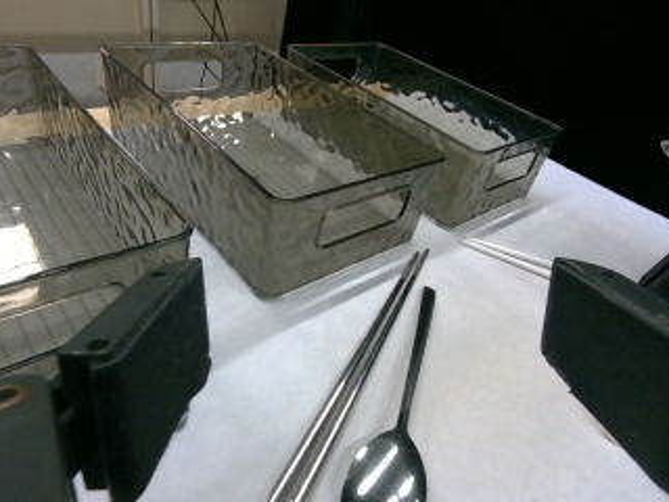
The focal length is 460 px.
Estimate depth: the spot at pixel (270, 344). Around 26.3 cm.
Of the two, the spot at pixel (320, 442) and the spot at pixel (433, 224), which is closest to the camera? The spot at pixel (320, 442).
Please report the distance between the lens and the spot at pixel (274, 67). Around 45.1 cm.
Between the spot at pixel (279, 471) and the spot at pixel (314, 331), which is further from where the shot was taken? The spot at pixel (314, 331).
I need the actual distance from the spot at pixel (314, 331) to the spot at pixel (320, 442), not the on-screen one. Around 7.1 cm.
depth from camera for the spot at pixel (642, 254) Around 43.3 cm.
